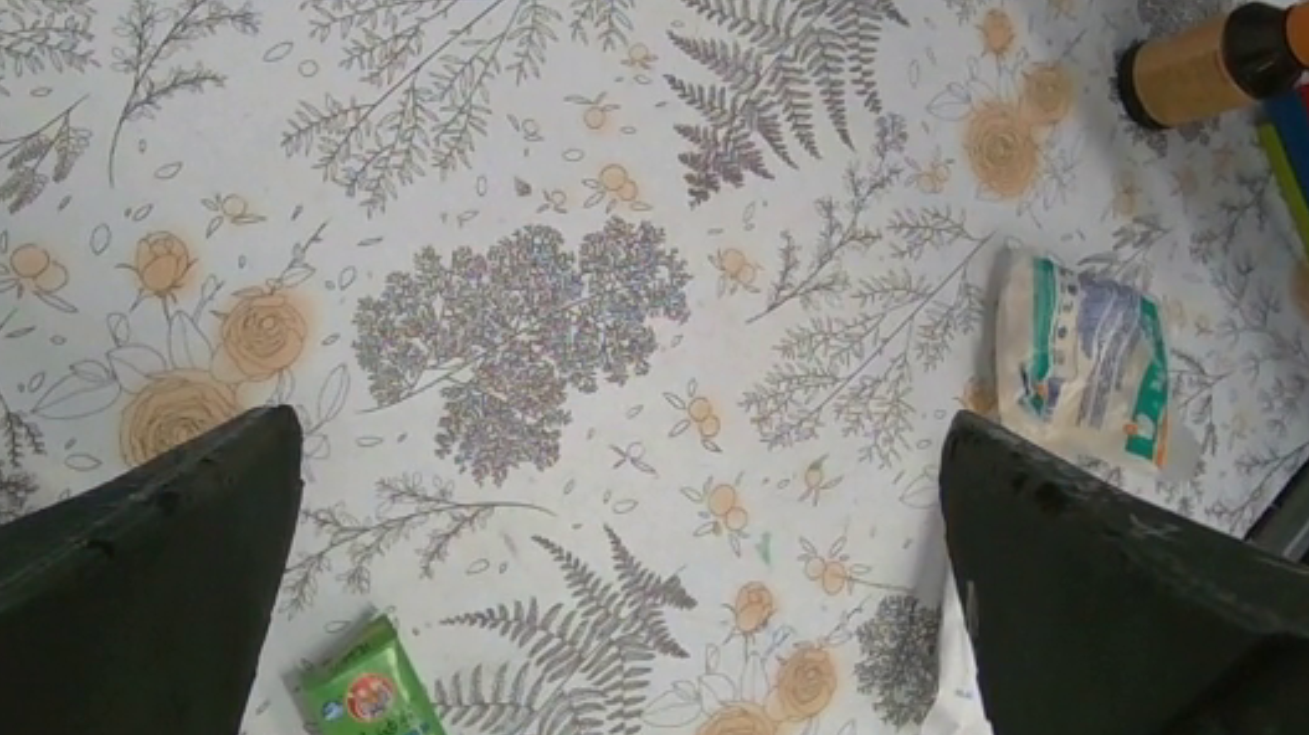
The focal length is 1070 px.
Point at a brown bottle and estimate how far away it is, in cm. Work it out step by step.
Position in the image: (1203, 73)
Edge pixels: (1226, 16), (1258, 100)
Span in pixels = sqrt((1258 - 1226)**2 + (100 - 16)**2) = 90 px
Physical span ~ 4.0 cm
Distance = focal length * physical span / span in pixels = 1070 * 4.0 / 90 = 47.6 cm
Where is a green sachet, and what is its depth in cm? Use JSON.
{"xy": [383, 733], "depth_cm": 34.4}
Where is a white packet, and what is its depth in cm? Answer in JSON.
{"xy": [1079, 324], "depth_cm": 47.4}
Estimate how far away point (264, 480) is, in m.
0.135
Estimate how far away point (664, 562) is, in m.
0.408
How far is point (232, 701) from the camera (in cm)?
12.5
